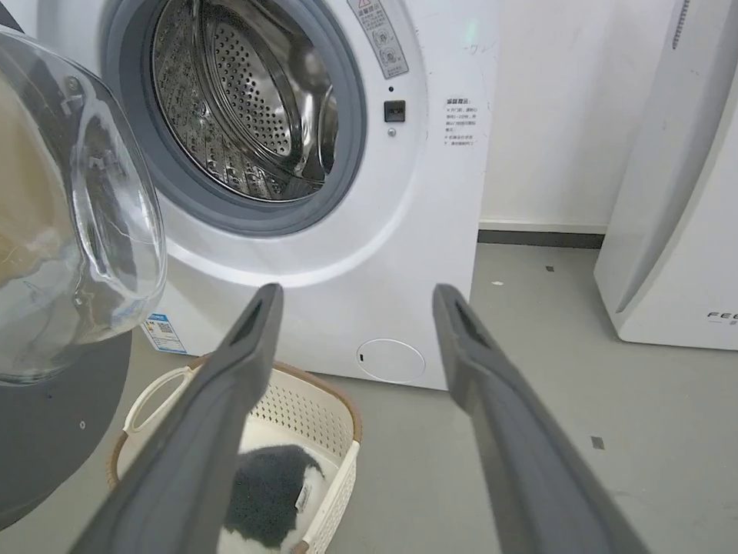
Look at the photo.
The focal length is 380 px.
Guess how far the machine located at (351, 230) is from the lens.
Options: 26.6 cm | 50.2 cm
50.2 cm
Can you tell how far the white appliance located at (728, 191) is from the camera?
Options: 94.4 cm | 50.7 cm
50.7 cm
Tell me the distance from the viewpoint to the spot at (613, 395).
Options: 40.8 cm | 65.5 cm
65.5 cm
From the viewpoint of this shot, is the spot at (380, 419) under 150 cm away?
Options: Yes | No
Yes
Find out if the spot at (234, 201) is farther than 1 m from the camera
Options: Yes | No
No
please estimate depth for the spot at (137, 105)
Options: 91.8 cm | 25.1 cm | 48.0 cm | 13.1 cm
48.0 cm
